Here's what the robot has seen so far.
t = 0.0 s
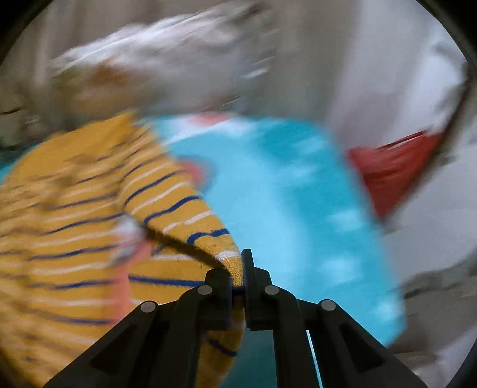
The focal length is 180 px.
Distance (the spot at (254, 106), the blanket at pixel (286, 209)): 29.2 centimeters
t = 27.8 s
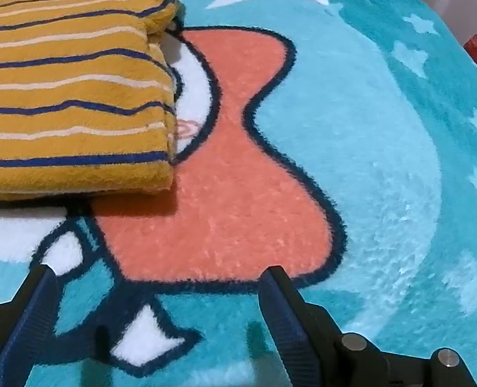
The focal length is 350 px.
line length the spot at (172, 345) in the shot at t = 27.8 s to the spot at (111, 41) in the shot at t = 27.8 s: 19.5 centimeters
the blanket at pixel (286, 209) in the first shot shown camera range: 20.8 centimeters
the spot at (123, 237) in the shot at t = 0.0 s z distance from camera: 16.2 centimeters
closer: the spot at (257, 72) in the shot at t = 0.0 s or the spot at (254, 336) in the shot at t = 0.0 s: the spot at (254, 336) in the shot at t = 0.0 s
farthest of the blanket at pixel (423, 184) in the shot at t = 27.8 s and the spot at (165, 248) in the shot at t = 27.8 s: the blanket at pixel (423, 184) in the shot at t = 27.8 s
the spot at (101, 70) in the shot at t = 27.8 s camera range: 20.4 centimeters
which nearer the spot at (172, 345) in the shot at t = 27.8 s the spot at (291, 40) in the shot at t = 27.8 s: the spot at (172, 345) in the shot at t = 27.8 s
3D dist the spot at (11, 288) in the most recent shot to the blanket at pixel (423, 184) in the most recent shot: 29.2 centimeters
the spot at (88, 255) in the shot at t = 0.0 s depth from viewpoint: 14.3 centimeters
